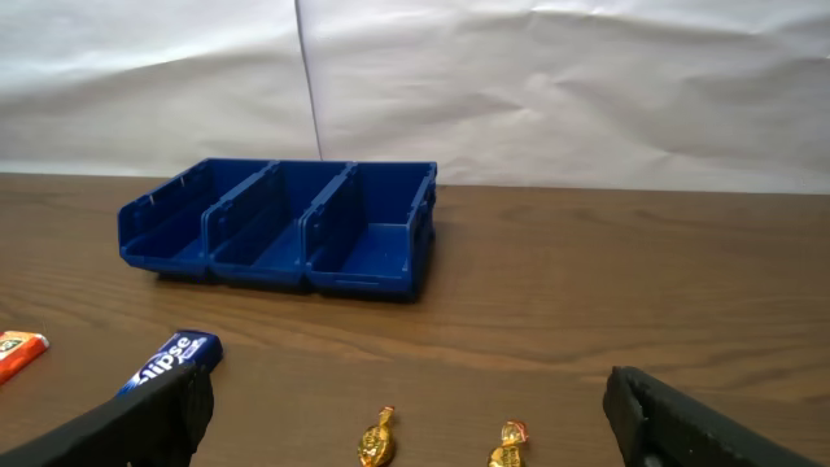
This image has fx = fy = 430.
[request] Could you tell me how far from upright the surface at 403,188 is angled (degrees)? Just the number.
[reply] 5
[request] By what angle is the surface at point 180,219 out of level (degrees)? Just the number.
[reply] 84
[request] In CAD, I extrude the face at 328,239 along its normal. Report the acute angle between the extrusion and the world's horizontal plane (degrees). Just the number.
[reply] 6
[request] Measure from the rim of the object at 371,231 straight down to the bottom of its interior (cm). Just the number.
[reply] 7.9
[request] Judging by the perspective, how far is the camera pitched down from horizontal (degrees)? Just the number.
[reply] 30
